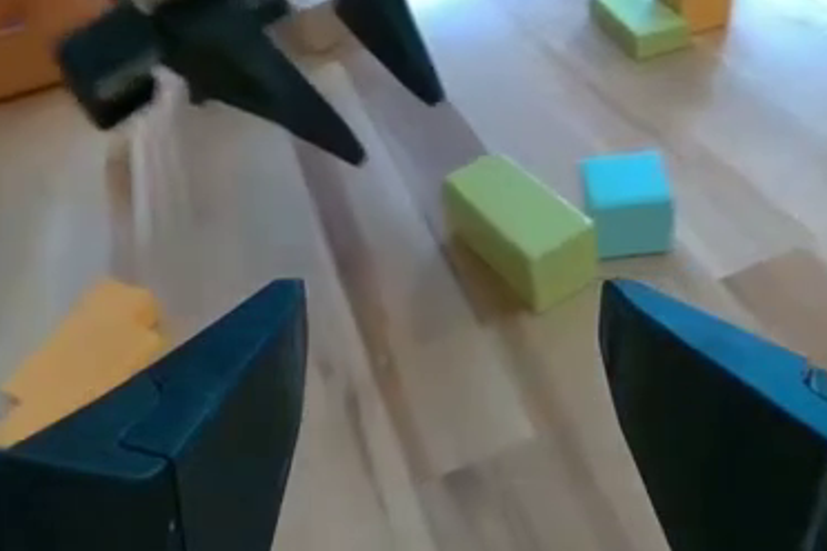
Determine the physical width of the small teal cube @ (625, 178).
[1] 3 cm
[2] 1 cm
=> 1
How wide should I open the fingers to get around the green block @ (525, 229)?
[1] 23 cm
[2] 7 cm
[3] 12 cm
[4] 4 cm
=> 4
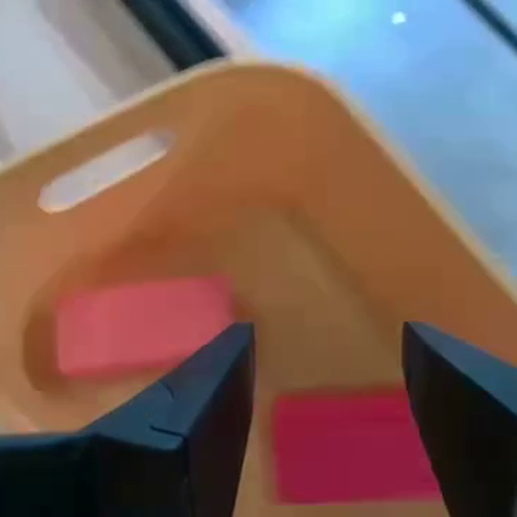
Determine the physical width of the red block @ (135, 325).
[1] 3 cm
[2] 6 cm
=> 1
